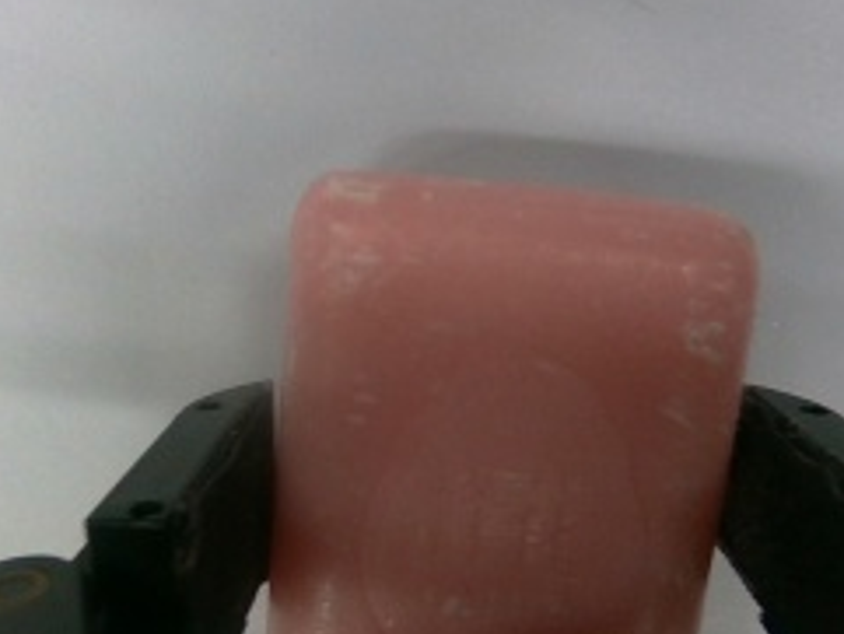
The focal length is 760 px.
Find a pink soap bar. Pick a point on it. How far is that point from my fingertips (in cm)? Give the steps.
Where the fingertips would meet: pixel (482, 450), depth ≈ 11.2 cm
Pink soap bar: pixel (513, 366), depth ≈ 7.4 cm
Forward = object depth - fingertip depth = 7.4 - 11.2 = -3.8 cm
Right of the fingertips ≈ 0.0 cm
Down from the fingertips ≈ -1.0 cm
Straight-line distance = √(forward² + right² + down²) = √((-3.8)² + 0.0² + (-1.0)²) = 3.9 cm
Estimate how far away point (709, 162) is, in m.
0.109
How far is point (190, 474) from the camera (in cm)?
7.0
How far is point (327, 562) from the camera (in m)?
0.079
